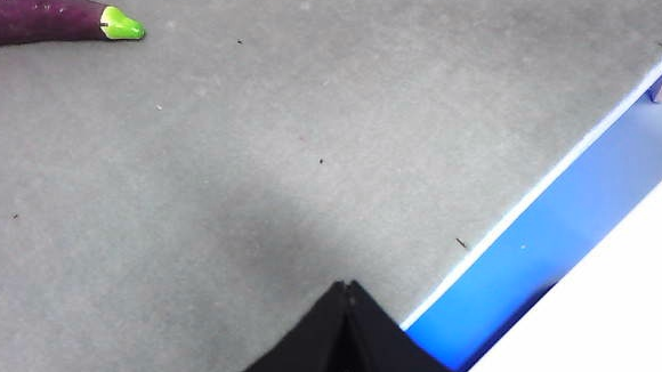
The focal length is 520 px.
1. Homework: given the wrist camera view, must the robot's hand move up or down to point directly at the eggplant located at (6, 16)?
up
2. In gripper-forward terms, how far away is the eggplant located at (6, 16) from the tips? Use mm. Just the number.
339
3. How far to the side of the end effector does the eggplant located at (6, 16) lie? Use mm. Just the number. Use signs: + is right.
-276
